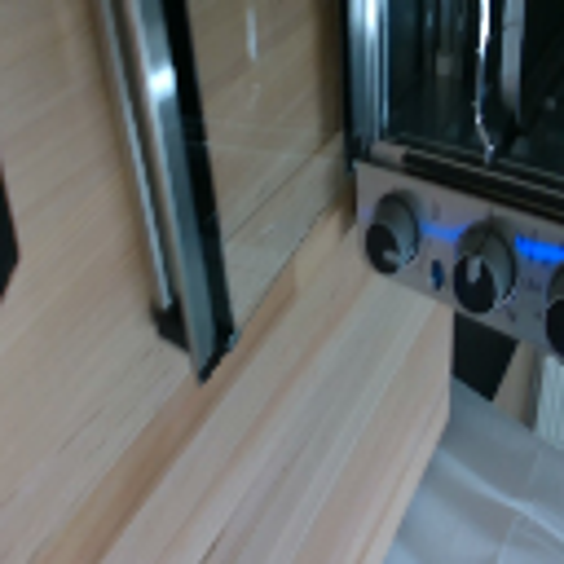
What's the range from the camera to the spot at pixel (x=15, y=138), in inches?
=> roughly 8.2 inches
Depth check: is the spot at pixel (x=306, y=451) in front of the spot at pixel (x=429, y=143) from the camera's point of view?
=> no
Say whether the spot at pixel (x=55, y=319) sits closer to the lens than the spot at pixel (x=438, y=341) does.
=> yes
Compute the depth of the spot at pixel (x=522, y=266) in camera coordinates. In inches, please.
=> roughly 13.5 inches
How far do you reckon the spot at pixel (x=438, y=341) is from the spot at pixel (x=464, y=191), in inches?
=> roughly 13.9 inches
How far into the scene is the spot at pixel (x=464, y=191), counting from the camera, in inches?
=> roughly 13.9 inches
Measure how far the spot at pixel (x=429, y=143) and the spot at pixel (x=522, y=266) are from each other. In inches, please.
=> roughly 3.4 inches
